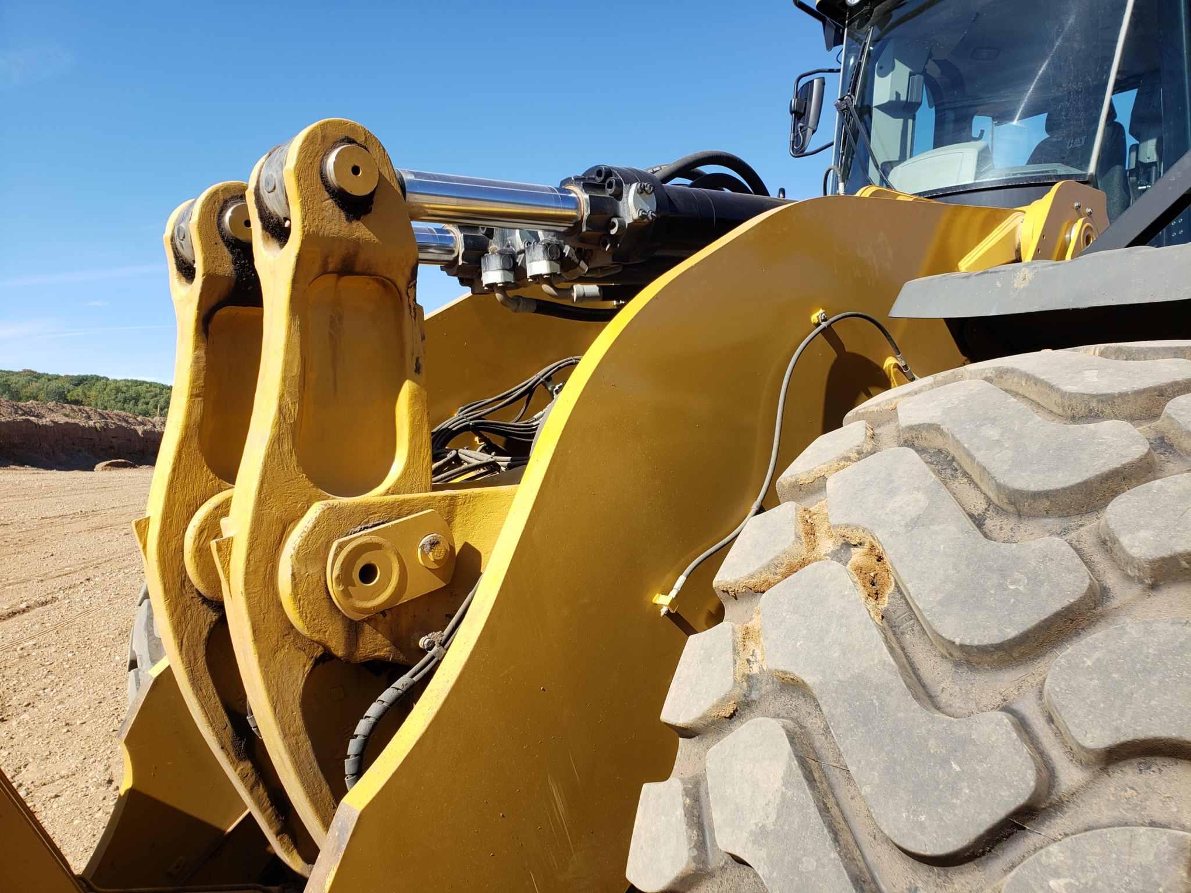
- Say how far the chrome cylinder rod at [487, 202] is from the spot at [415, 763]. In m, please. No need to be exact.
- About 1.5 metres.
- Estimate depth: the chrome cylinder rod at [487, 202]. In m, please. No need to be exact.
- About 3.3 metres.
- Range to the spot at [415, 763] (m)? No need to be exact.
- About 2.7 metres.
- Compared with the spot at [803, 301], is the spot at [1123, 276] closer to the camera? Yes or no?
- Yes.
